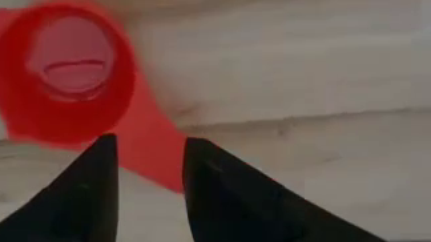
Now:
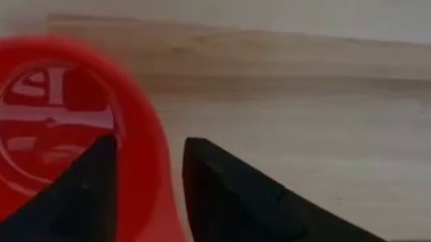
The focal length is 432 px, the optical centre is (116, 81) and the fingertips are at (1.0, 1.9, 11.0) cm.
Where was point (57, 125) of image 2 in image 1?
[74, 55]
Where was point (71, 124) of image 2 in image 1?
[82, 51]
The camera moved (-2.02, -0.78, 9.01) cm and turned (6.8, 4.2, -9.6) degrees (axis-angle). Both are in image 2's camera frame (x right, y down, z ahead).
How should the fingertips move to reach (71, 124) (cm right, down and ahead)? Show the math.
In image 1: (82, 51)
Lens distortion: small
Without the rotation = (82, 51) rotated by (-6.8, -4.2, 9.6) degrees = (51, 94)
Parallax in y = 94 - 124 = -30 px
Pixels from centre = 94 - 81 = 13 px
Depth = (focal length · move down - pixels from centre · move ahead) / parallax = (432 · (-0.78) - 13 · 9.01) / (-30) = (-336.96 - 117.13) / (-30) = -454.09 / (-30) = 15.1 cm
Right of the camera = (x - centre x) · depth / focal length = (71 - 116) · 15.1 / 432 = -1.6 cm
Down from the camera = (y - centre y) · depth / focal length = (124 - 81) · 15.1 / 432 = 1.5 cm
From the fingertips = (right, down, depth) - fingertips = (-1.6, 1.5, 15.1) - (1.0, 1.9, 11.0) = (-2.6, -0.4, 4.1) cm
Would closing now pinch that exact spot? no
